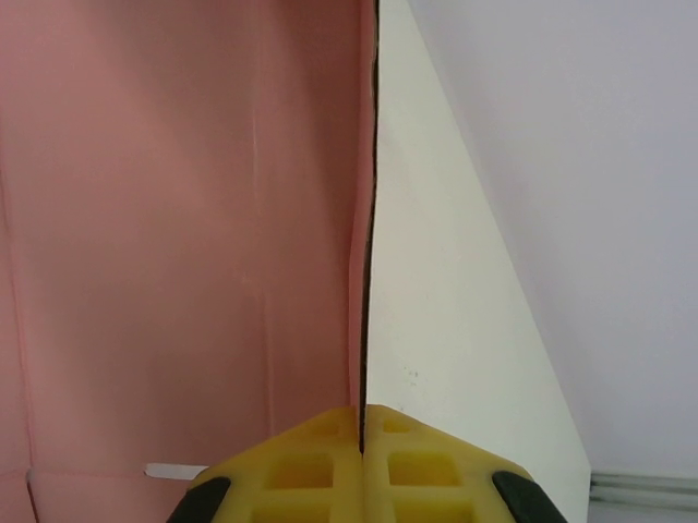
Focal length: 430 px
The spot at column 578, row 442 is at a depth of 0.54 metres.
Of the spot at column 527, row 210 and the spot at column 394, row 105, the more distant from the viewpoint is the spot at column 527, row 210.
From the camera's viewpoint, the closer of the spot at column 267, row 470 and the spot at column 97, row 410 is the spot at column 267, row 470.
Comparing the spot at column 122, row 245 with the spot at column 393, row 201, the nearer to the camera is the spot at column 122, row 245.
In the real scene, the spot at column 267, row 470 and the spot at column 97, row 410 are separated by 0.12 metres, point to point.
